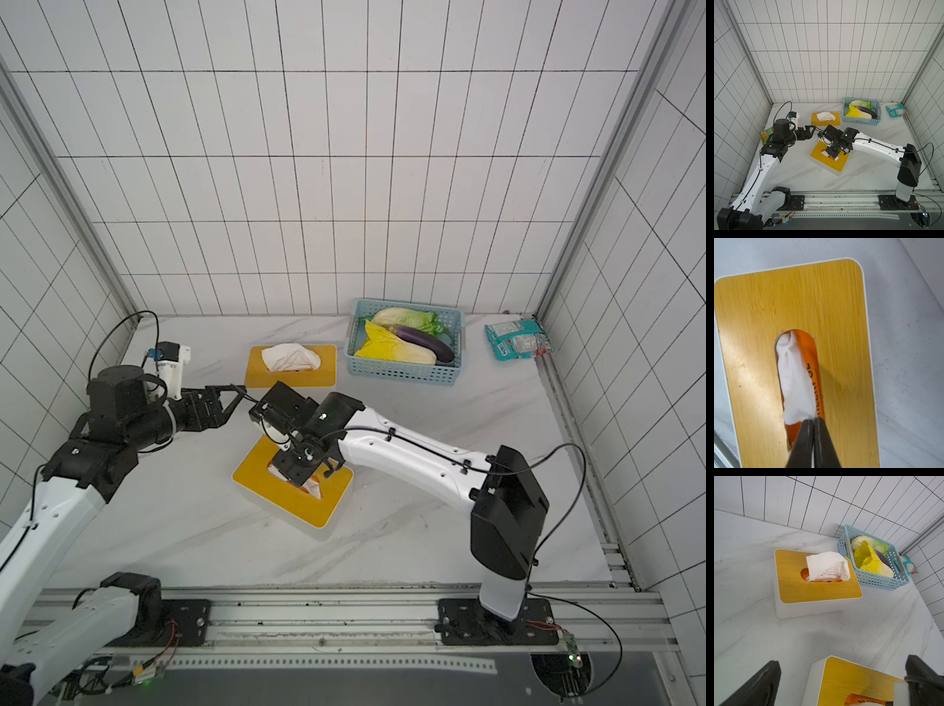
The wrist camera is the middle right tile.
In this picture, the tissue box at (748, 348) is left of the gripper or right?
left

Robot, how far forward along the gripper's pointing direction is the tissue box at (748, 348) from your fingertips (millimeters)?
47

